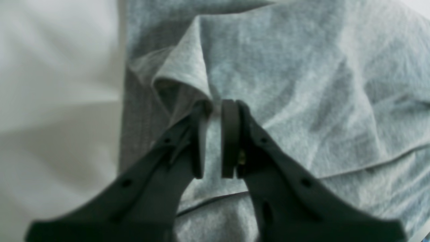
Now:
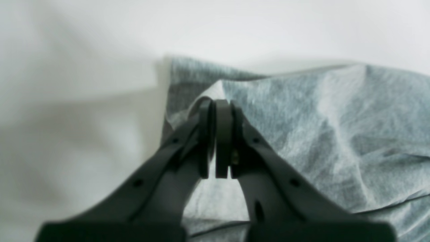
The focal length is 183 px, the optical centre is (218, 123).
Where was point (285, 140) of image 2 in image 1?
[291, 93]
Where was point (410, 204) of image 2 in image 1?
[415, 154]
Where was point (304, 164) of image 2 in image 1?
[313, 121]
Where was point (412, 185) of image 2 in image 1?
[422, 134]
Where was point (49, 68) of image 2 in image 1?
out of view
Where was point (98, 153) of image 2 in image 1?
[25, 125]
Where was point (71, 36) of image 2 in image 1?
out of view
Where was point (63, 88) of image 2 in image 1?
out of view
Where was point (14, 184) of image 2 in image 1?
out of view
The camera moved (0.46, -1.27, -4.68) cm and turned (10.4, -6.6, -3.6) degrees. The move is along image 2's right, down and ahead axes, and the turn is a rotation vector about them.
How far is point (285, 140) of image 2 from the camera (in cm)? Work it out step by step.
Match in image 1: (291, 93)
Lens distortion: small
Without the rotation = (291, 93) rotated by (-10.4, 6.6, 3.6) degrees = (317, 131)
Disparity in x = 317 − 285 = 32 px
Pixels from centre = 317 − 218 = 99 px
Depth = (focal length × move right − pixels from centre × move ahead) / disparity = (183 × 0.46 − 99 × (-4.68)) / 32 = (84.18 − (-463.32)) / 32 = 547.5 / 32 = 17.1 cm
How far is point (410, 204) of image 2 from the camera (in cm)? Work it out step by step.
Match in image 1: (415, 154)
Lens distortion: too large to triangulate
Depth ≈ 20.0 cm
